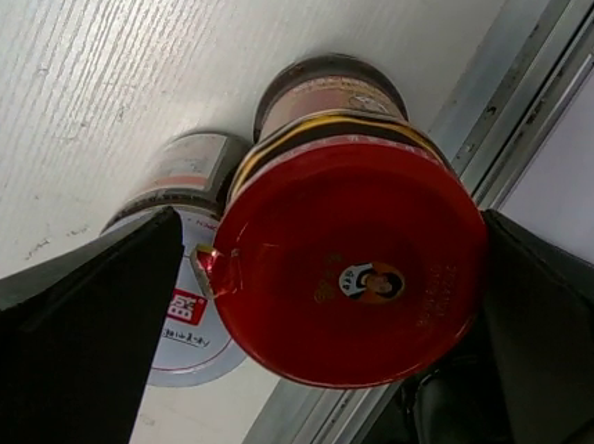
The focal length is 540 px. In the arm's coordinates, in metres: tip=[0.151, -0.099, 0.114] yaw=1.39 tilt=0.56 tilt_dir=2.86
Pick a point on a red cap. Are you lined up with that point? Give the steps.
Red cap: pixel (352, 242)
Where the gripper would land: (327, 220)
Offset right in the image ≈ 0.006 m
Offset up in the image ≈ 0.007 m (measured in the arm's xy plane; from this camera angle, the point appears below the landing spot)
Image right, in the arm's axes = (cos(yaw), sin(yaw)) = (cos(1.39), sin(1.39)) = (0.180, 0.984)
Image up, in the arm's axes = (-sin(yaw), cos(yaw)) = (-0.984, 0.180)
Move = offset right × image right + offset up × image up = 0.006 × (0.180, 0.984) + 0.007 × (-0.984, 0.180) = (-0.006, 0.007) m
Target = tip + move = (0.151, -0.099) + (-0.006, 0.007) = (0.145, -0.092) m
Distance to move = √((-0.006)² + 0.007²) = 0.009 m
Lined up (within 0.02 m)? 0.009 < 0.02, so yes
